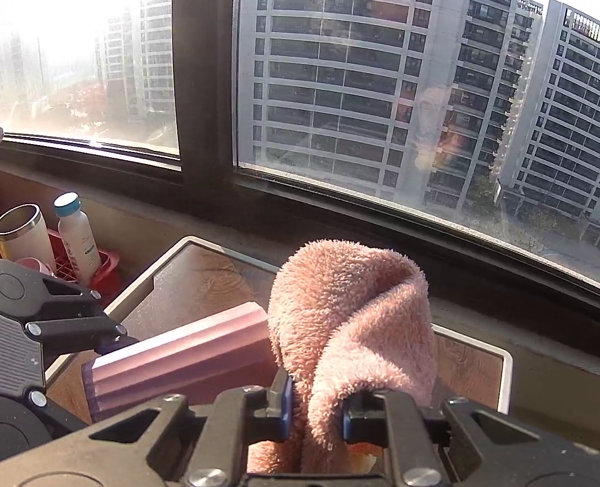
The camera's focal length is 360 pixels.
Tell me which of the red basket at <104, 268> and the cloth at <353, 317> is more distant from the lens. red basket
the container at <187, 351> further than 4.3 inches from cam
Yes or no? Yes
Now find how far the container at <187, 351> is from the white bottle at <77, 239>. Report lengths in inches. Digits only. 15.9
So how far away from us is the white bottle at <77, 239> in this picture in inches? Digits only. 18.1
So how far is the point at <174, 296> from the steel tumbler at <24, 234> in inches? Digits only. 12.0
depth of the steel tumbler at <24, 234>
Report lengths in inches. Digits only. 17.1
